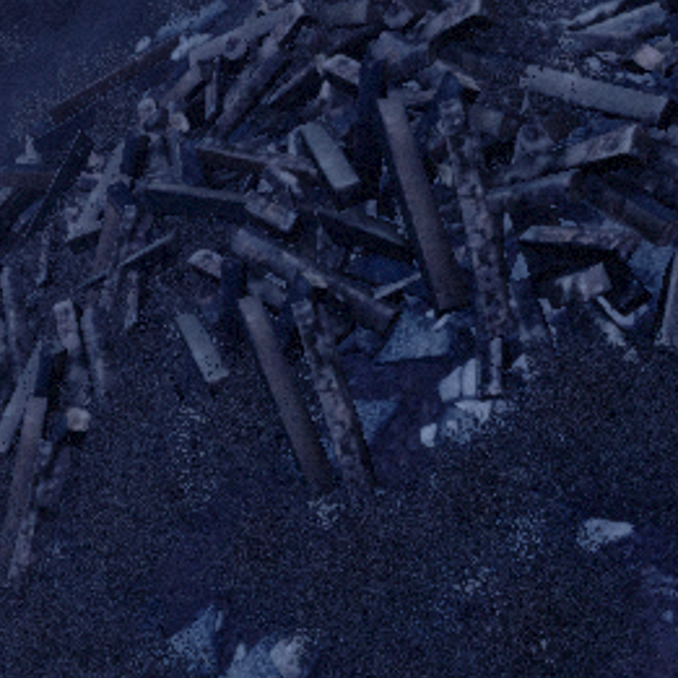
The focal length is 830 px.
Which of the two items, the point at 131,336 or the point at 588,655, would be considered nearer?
the point at 588,655

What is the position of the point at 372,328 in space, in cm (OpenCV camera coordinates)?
(24, -4, 630)

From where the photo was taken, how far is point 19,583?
21.8ft

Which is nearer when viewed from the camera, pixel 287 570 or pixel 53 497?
pixel 287 570

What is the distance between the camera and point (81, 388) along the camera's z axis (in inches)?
300

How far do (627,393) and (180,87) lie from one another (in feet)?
21.3

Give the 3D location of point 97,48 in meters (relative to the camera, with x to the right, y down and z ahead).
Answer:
(-3.71, -4.30, 13.21)

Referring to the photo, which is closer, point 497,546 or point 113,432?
point 497,546

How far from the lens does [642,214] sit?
534 centimetres

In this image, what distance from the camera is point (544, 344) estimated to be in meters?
5.06

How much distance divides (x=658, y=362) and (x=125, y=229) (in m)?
5.39

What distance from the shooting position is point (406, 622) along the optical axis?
466 centimetres

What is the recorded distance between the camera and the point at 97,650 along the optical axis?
588 cm

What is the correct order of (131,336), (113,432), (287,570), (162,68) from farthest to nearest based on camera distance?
(162,68)
(131,336)
(113,432)
(287,570)

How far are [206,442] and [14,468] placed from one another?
212 centimetres

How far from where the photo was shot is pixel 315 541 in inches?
207

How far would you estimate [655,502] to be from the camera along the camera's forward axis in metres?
4.50

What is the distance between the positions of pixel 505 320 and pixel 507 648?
7.23 ft

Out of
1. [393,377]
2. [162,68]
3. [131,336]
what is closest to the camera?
[393,377]

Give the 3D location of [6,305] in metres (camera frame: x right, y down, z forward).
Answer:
(-3.68, -0.33, 9.11)

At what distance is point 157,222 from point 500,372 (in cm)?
432

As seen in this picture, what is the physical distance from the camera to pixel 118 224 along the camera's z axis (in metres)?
8.60

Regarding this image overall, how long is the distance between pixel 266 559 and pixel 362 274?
94.1 inches
